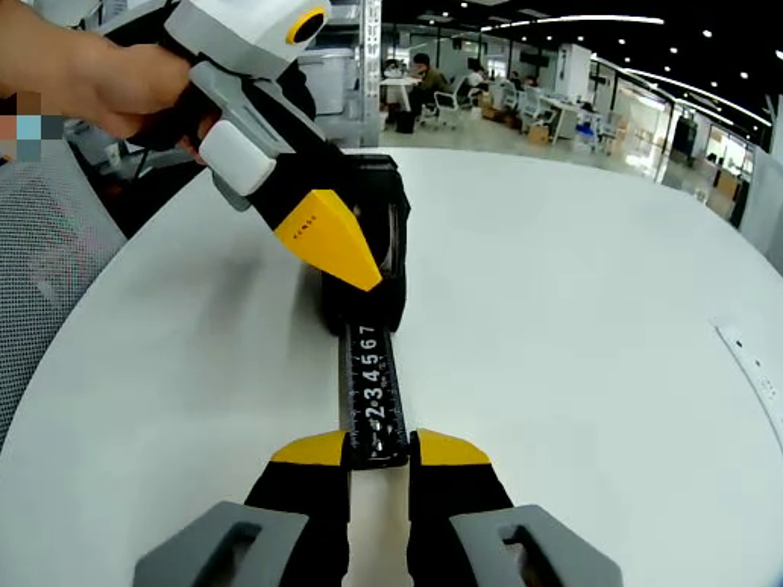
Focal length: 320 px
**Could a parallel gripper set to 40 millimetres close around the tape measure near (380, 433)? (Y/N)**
Y

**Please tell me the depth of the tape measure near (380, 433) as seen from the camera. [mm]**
115 millimetres

